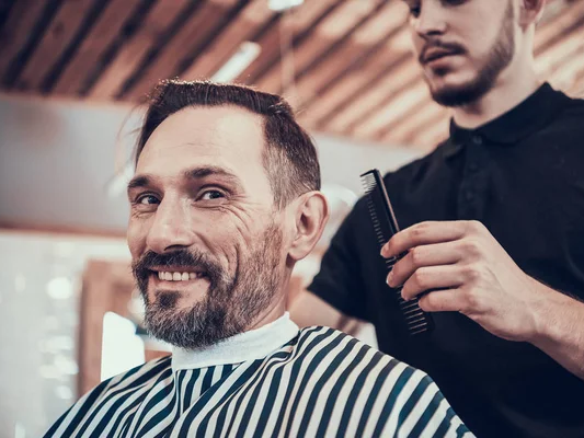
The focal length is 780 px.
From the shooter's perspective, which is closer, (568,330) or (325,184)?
(568,330)

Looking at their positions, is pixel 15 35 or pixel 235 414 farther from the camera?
pixel 15 35

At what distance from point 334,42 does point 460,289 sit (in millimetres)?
3535

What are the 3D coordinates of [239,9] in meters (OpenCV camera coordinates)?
(-0.28, -1.13, 4.18)

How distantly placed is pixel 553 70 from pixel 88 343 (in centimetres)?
335

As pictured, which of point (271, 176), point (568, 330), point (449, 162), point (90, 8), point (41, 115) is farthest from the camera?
point (41, 115)

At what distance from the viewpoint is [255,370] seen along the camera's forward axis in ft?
4.51

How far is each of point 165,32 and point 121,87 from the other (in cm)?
91

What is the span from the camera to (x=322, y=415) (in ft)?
3.87

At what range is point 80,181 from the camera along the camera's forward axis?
17.4ft

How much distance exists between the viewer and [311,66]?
481 cm

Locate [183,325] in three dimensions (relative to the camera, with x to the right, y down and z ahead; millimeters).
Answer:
(-185, 183, 1329)

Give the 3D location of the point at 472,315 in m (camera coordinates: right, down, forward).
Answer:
(0.28, 0.15, 1.19)

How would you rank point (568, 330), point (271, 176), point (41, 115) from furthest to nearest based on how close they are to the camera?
point (41, 115) > point (271, 176) > point (568, 330)

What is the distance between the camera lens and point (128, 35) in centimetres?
438

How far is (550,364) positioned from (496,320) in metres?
0.35

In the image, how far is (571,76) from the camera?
15.1ft

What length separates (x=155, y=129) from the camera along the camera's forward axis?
1551mm

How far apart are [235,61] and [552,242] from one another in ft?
10.7

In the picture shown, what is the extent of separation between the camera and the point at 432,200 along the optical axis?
1.71 metres

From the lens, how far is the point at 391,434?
1.11 metres

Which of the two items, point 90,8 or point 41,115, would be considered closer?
point 90,8

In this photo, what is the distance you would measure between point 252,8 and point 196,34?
1.28ft
